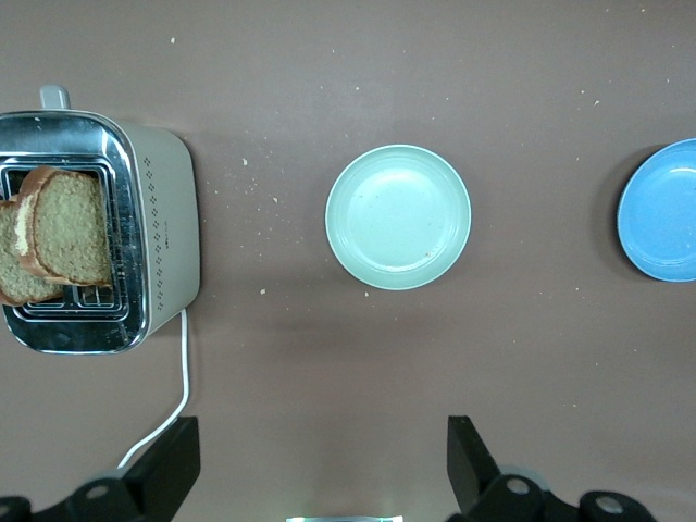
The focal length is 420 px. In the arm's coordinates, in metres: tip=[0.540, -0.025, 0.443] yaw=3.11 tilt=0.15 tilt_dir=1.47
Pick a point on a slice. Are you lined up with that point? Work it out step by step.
Slice: pixel (61, 245)
Going straight down, the gripper lands at: (347, 236)
Offset right in the picture ~ -0.260 m
Offset up in the picture ~ 0.033 m, after correcting for the viewing angle (in raw pixels, the point is below the landing spot)
Picture right, in the arm's axes = (cos(yaw), sin(yaw)) = (cos(3.11), sin(3.11)) = (-1.000, 0.032)
Picture up, in the arm's axes = (-sin(yaw), cos(yaw)) = (-0.032, -1.000)
Move = offset right * picture right + offset up * picture up = -0.260 * (-1.000, 0.032) + 0.033 * (-0.032, -1.000) = (0.259, -0.041) m
New position = tip + move = (0.540, -0.025) + (0.259, -0.041) = (0.799, -0.066) m
Distance to move = sqrt(0.259**2 + (-0.041)**2) = 0.262 m
Lined up (within 0.02 m)? 0.262 >= 0.02, so no
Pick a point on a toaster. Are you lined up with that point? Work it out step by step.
Toaster: pixel (141, 165)
Going straight down, the gripper lands at: (347, 236)
Offset right in the picture ~ -0.204 m
Offset up in the picture ~ 0.103 m
Picture right, in the arm's axes = (cos(yaw), sin(yaw)) = (cos(3.11), sin(3.11)) = (-1.000, 0.032)
Picture up, in the arm's axes = (-sin(yaw), cos(yaw)) = (-0.032, -1.000)
Move = offset right * picture right + offset up * picture up = -0.204 * (-1.000, 0.032) + 0.103 * (-0.032, -1.000) = (0.201, -0.110) m
New position = tip + move = (0.540, -0.025) + (0.201, -0.110) = (0.741, -0.135) m
Distance to move = sqrt(0.201**2 + (-0.110)**2) = 0.229 m
Lined up (within 0.02 m)? 0.229 >= 0.02, so no
